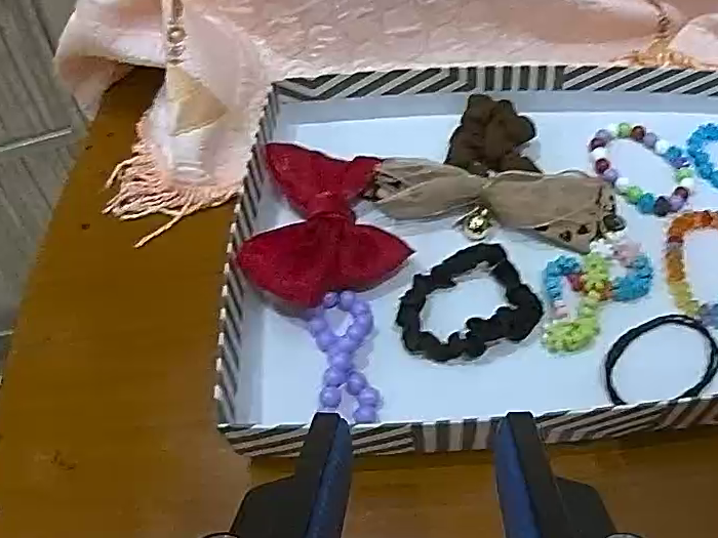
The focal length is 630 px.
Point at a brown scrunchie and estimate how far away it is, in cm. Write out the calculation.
Position in the image: (492, 130)
Endpoints: (454, 129), (528, 145)
Apparent span = sqrt((528 - 454)^2 + (145 - 129)^2) = 76 px
Physical span ≈ 4.4 cm
Distance = focal length * physical span / apparent span = 630 * 4.4 / 76 = 36.5 cm
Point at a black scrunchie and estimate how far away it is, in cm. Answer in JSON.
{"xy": [472, 304], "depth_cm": 30.8}
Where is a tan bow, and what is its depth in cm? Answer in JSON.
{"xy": [497, 197], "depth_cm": 32.3}
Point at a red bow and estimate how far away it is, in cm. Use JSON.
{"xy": [323, 238], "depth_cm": 30.9}
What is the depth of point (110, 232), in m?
0.356
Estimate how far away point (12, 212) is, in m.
0.888
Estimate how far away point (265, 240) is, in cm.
29.7
